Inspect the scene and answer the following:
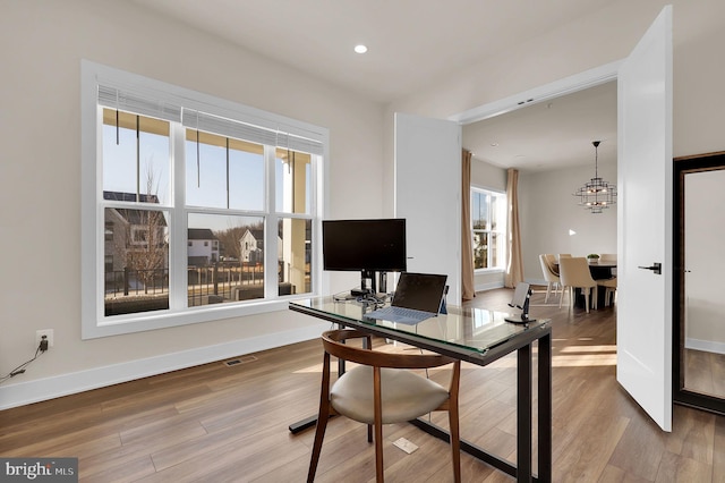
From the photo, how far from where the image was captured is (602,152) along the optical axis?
7012 mm

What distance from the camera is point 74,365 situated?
8.10ft

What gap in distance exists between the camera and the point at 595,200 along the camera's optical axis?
7.96m

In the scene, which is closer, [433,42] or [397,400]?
[397,400]

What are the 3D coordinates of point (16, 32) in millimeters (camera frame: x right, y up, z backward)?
(-2305, 1392, -2275)

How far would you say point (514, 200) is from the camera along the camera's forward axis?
336 inches

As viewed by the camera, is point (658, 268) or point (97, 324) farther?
point (97, 324)

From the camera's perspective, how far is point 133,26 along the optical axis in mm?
2715

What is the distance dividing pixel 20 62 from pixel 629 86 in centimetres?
422

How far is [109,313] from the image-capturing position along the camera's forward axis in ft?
8.94

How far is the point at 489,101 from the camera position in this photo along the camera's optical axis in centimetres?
346

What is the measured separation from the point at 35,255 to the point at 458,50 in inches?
152

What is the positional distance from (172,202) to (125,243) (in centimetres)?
49

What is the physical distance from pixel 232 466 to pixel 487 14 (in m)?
3.59

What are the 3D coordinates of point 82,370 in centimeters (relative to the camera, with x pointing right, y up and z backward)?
(-205, -94, -250)

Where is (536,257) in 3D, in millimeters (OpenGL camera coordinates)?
(4676, -442, -9188)

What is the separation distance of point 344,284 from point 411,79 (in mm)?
2530

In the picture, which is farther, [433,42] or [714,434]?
[433,42]

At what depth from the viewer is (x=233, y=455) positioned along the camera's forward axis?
1776 millimetres

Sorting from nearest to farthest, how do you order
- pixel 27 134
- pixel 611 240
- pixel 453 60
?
1. pixel 27 134
2. pixel 453 60
3. pixel 611 240

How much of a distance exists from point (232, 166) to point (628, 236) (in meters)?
3.45

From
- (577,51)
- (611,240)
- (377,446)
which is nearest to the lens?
(377,446)

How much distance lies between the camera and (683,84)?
231 cm
